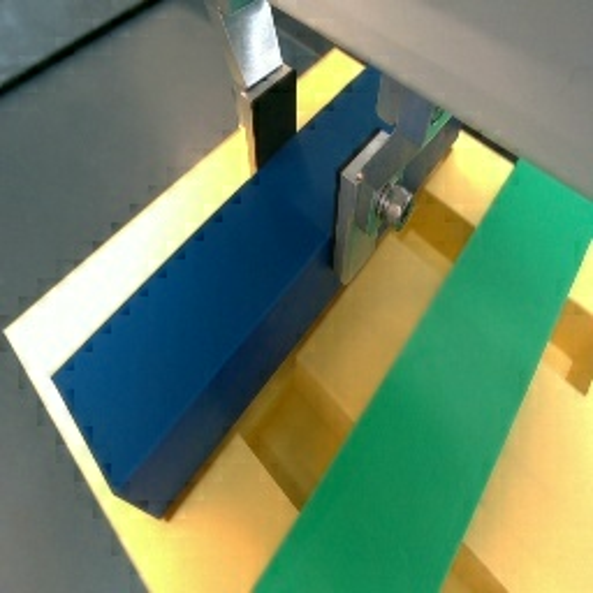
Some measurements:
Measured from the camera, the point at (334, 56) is 236 mm away.
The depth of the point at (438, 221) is 199 mm.
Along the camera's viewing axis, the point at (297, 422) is 166 mm out.
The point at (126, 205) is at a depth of 258 mm.
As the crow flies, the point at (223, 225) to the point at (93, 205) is 180 mm.
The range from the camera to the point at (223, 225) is 126 mm.
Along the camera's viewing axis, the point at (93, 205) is 258 mm out.
